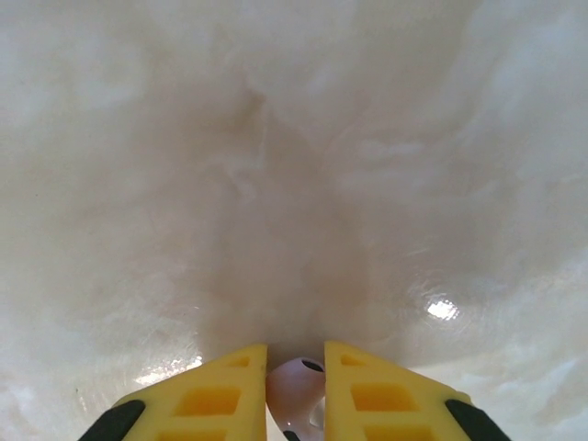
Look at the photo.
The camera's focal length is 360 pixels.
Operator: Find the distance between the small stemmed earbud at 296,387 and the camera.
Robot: ~0.087 m
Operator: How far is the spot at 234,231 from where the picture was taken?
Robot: ~0.084 m
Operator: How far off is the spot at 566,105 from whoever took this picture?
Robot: ~0.076 m
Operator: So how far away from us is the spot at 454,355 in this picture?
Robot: ~0.094 m
